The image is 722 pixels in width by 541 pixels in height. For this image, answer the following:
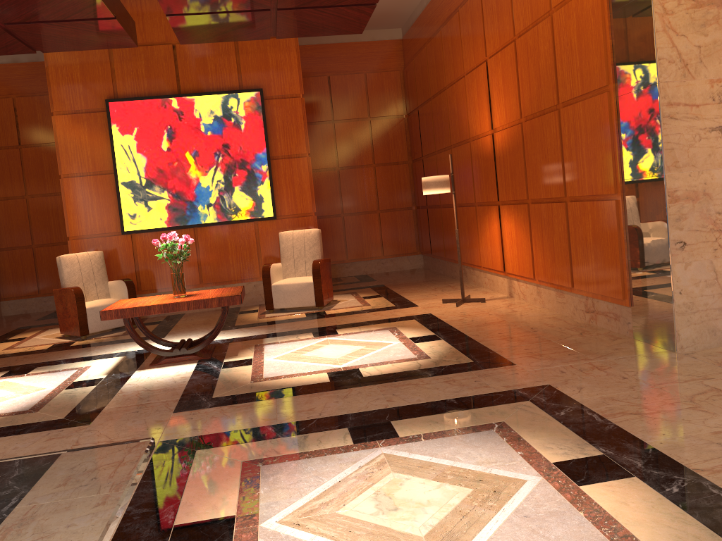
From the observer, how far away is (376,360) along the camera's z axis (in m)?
4.79

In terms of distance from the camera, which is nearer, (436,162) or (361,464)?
(361,464)

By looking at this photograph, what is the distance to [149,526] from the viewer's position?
249 centimetres

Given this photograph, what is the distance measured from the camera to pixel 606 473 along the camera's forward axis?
101 inches

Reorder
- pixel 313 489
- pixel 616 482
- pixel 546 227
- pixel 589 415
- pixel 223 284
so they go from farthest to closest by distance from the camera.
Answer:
pixel 223 284 → pixel 546 227 → pixel 589 415 → pixel 313 489 → pixel 616 482

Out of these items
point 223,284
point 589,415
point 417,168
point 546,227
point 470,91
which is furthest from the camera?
point 417,168

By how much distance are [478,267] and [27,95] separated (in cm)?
757

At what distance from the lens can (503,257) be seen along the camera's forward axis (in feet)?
23.4

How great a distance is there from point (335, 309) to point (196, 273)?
2.11 meters

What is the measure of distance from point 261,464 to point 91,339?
15.7 feet

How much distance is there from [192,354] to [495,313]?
2.90 metres

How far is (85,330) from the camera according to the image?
706 centimetres

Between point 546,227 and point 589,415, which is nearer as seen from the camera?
point 589,415

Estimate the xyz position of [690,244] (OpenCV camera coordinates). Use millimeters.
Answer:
(2193, -10, 4156)

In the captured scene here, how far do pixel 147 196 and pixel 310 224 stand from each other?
2.15 metres

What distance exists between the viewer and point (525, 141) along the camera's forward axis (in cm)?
610

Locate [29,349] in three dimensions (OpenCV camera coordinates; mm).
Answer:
(-3612, 1128, 6803)

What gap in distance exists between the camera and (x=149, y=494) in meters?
2.79

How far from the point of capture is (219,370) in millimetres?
4977

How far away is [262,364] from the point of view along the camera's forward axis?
5.02 m

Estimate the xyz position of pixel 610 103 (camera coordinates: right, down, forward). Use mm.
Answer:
(1837, -1045, 4604)

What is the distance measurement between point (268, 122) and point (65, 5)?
10.0 ft
